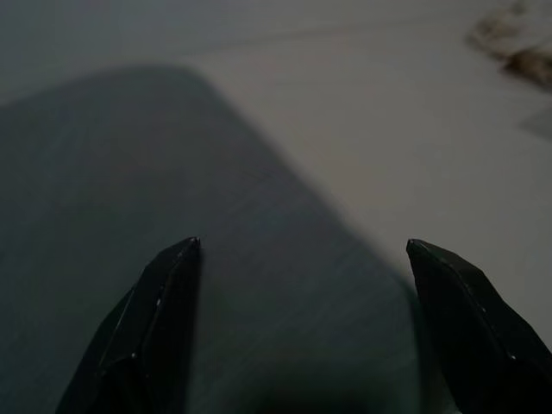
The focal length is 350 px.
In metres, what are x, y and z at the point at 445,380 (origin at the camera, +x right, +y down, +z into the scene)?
(0.044, 0.047, 0.091)

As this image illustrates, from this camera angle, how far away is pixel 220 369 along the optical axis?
0.301 ft

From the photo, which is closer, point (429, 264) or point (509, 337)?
point (509, 337)

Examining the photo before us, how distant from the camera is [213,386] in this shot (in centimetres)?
8.9

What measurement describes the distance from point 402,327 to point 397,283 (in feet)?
0.051

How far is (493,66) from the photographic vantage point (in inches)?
19.74

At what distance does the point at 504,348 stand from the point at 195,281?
7.4 centimetres

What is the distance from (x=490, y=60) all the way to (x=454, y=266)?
56.1 cm

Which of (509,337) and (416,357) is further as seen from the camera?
(416,357)

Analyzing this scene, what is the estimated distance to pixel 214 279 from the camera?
0.107 m

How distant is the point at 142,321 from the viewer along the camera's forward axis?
0.239ft

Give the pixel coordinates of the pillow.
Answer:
(173, 216)

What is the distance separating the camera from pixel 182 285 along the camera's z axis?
0.089 m

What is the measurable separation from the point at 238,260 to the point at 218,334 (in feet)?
0.077

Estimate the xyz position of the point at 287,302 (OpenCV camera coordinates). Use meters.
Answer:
(0.003, 0.029, 0.103)

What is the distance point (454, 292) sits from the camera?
8.2cm

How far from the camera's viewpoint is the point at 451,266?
0.088 m
